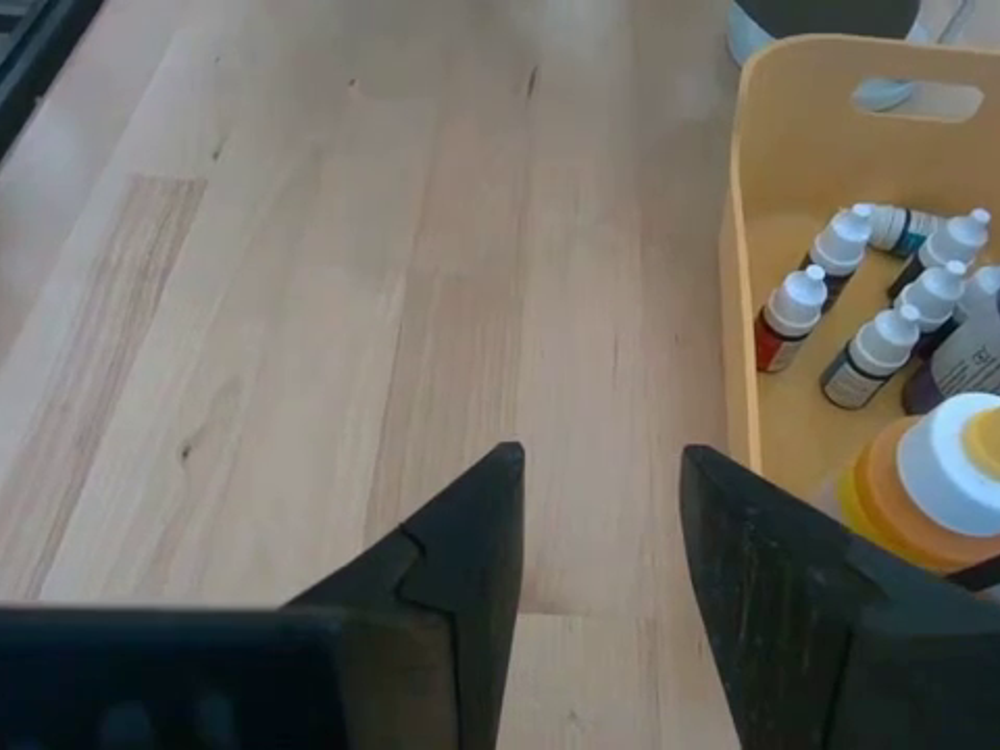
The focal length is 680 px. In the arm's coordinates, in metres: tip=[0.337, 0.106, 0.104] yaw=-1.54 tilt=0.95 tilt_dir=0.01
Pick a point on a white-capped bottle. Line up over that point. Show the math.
White-capped bottle: at (871, 357)
Going straight down, the gripper lands at: (572, 645)
Gap right in the image: about 0.099 m
Gap up in the image: about 0.085 m
Image right, in the arm's axes = (cos(yaw), sin(yaw)) = (cos(-1.54), sin(-1.54)) = (0.031, -1.000)
Image up, in the arm's axes = (-sin(yaw), cos(yaw)) = (1.000, 0.031)
Move = gap right * image right + gap up * image up = 0.099 * (0.031, -1.000) + 0.085 * (1.000, 0.031) = (0.088, -0.096) m
New position = tip + move = (0.337, 0.106) + (0.088, -0.096) = (0.425, 0.010) m
Distance to move = sqrt(0.088^2 + (-0.096)^2) = 0.130 m
Already lined up (within 0.02 m)? 0.130 >= 0.02, so no
